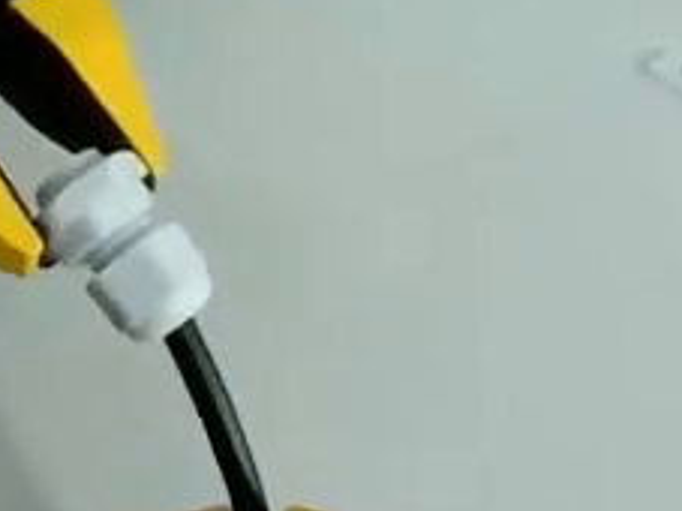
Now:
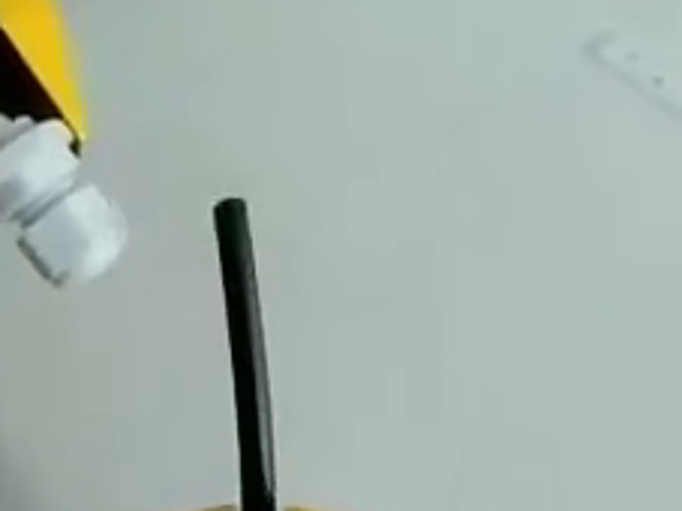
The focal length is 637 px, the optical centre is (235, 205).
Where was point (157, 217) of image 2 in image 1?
[223, 255]
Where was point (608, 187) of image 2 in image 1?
[665, 203]
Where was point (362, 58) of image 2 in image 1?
[414, 84]
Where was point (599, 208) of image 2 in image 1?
[658, 224]
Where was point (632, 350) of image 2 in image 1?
out of view
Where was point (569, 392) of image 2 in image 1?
[640, 411]
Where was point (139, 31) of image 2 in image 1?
[190, 66]
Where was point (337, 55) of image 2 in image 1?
[390, 82]
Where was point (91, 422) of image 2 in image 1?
[168, 465]
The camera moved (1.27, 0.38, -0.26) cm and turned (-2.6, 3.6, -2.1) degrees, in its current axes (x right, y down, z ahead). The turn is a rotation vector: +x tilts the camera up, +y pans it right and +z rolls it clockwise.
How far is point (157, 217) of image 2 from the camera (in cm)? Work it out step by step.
Match in image 1: (223, 255)
Lens distortion: small
Without the rotation = (223, 255) rotated by (2.6, -3.6, 2.1) degrees = (182, 225)
Disparity in x = 182 − 157 = 25 px
Pixels from centre = 182 − 235 = -53 px
Depth = (focal length × move right − pixels from centre × move ahead) / disparity = (637 × 1.27 − (-53) × (-0.26)) / 25 = (808.99 − 13.78) / 25 = 795.21 / 25 = 31.8 cm
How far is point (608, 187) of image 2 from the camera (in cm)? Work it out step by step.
Match in image 1: (665, 203)
Lens distortion: too large to triangulate
Estimated depth ≈ 34.6 cm
